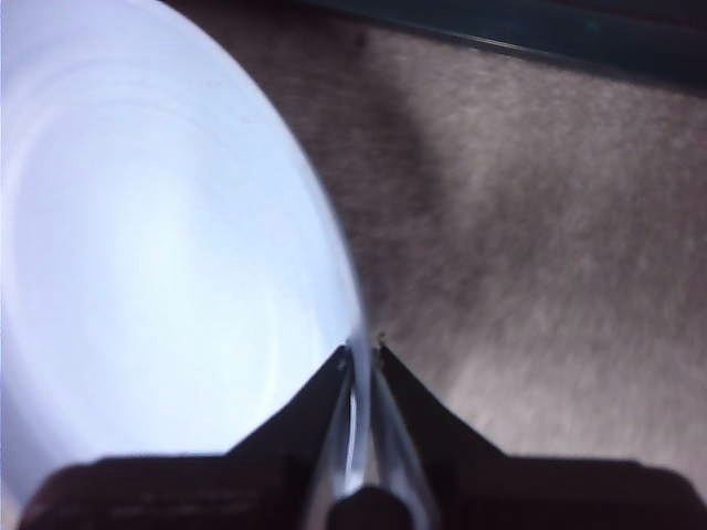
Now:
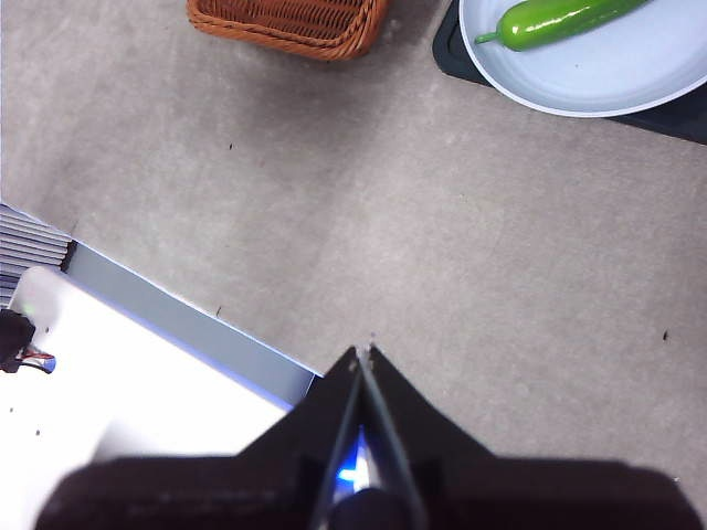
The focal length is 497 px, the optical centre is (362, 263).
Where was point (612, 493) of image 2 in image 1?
on the gripper
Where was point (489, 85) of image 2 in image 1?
out of view
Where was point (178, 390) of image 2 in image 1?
out of view
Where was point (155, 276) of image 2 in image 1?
out of view
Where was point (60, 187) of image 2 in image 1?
out of view
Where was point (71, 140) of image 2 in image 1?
out of view
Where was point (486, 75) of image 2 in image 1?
out of view
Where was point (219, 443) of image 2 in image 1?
out of view
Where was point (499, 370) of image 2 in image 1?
out of view
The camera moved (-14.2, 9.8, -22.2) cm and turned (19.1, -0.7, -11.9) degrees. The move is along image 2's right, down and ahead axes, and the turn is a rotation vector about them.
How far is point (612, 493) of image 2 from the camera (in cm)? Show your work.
Match in image 1: it moves with the camera, so can't triangulate
Estimated depth ≈ 5.4 cm
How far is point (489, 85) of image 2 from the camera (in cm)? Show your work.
Match in image 1: out of view, so can't triangulate
Estimated depth ≈ 39.0 cm
